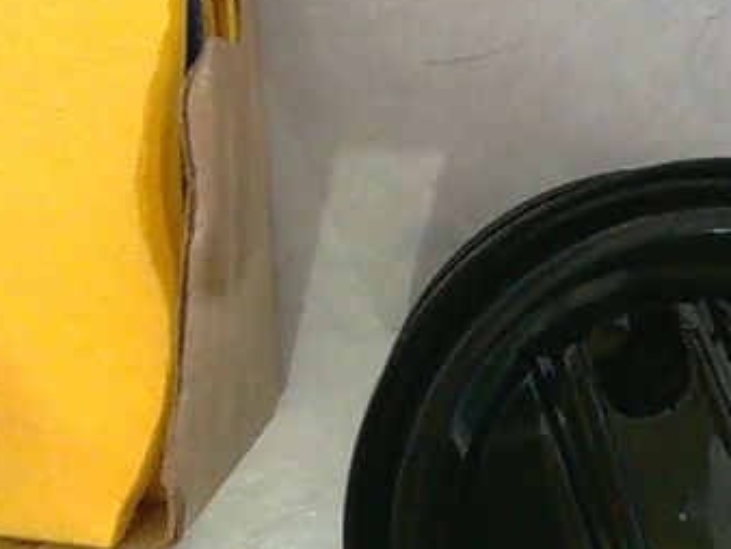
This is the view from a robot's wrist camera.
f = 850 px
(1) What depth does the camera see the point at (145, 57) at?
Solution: Approximately 4.4 inches.
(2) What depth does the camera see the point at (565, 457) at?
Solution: Approximately 4.4 inches.
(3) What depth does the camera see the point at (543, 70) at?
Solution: Approximately 5.8 inches.
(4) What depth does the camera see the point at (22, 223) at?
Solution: Approximately 4.5 inches.
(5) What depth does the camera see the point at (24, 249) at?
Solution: Approximately 4.5 inches.
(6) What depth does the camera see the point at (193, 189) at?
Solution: Approximately 3.9 inches.
